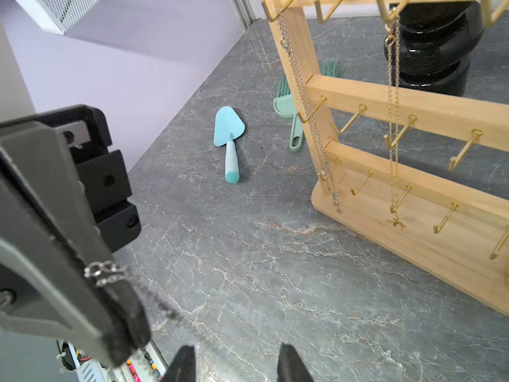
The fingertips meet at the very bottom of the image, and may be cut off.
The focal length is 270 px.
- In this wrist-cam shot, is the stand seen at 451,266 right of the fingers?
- yep
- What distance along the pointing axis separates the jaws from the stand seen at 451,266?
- approx. 16.9 centimetres
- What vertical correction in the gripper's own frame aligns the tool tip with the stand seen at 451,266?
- 9.0 centimetres down
